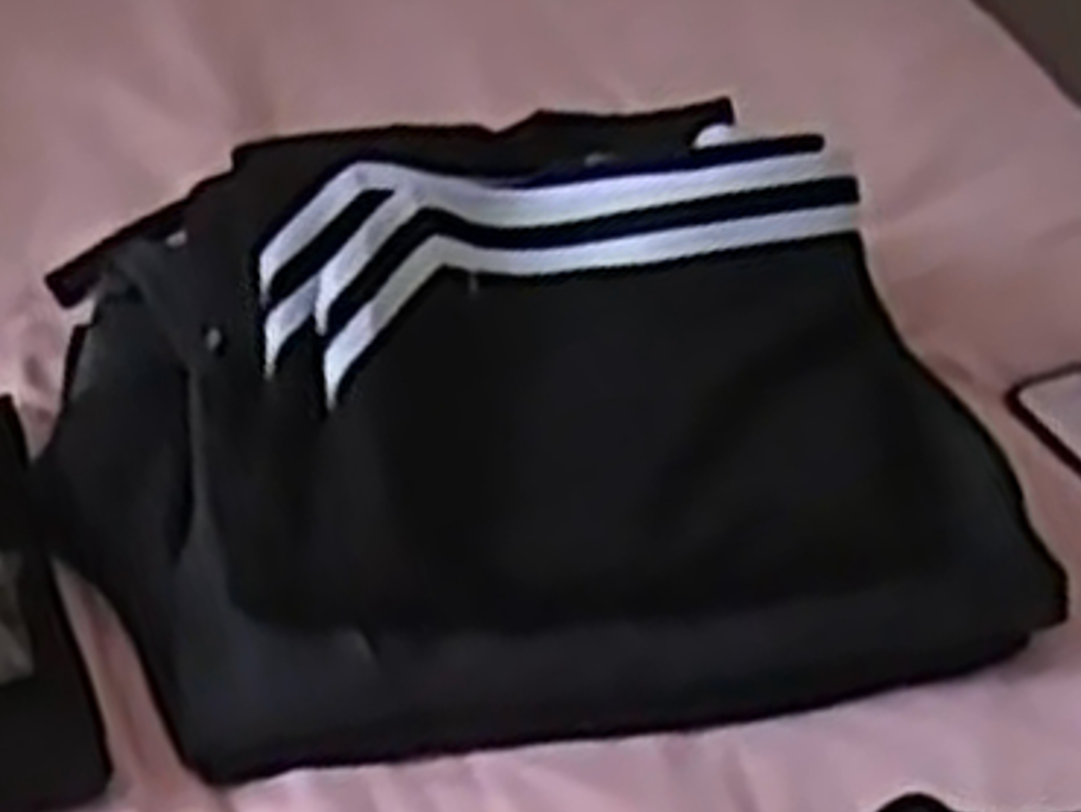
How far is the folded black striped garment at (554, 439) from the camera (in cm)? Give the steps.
Edge pixels: (51, 538), (984, 425)
Physical span ≈ 34.3 cm
Span in the image = √((984 − 51)² + (538 − 425)²) = 940 px
Focal length ≈ 2330 px
Distance = focal length × physical span / span in the image = 2330 × 34.3 / 940 = 85.0 cm
